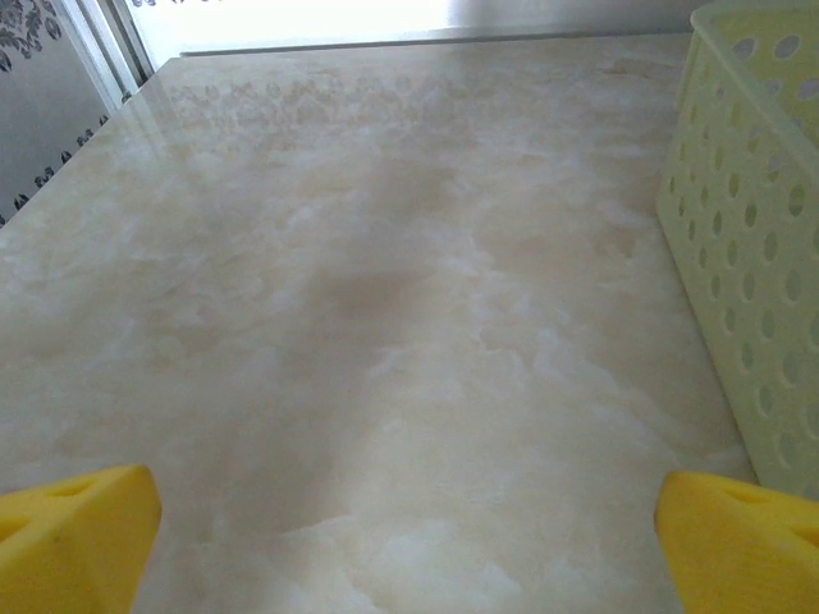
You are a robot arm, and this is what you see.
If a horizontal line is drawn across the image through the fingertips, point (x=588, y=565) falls below it.
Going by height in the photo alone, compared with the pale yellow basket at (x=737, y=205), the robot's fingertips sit lower.
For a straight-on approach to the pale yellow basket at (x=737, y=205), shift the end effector 4 in right and 1 in up.
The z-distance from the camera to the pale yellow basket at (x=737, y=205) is 6 in.
